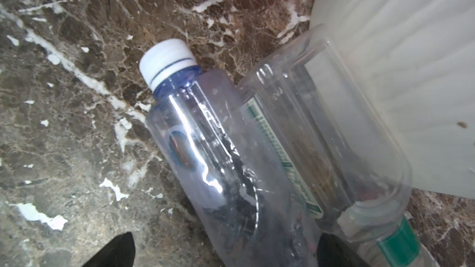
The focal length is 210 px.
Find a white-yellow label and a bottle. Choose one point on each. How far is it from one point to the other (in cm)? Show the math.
White-yellow label: at (252, 104), depth ≈ 11.4 cm
Bottle: at (258, 223), depth ≈ 9.8 cm
Offset across the image ≈ 5.4 cm
Depth offset = 11.4 - 9.8 = 1.6 cm
Distance = √(offset across the image² + depth offset²) = √(5.4² + 1.6²) = 5.6 cm
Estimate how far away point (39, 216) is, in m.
0.128
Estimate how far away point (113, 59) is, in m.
0.148
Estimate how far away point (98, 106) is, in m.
0.142
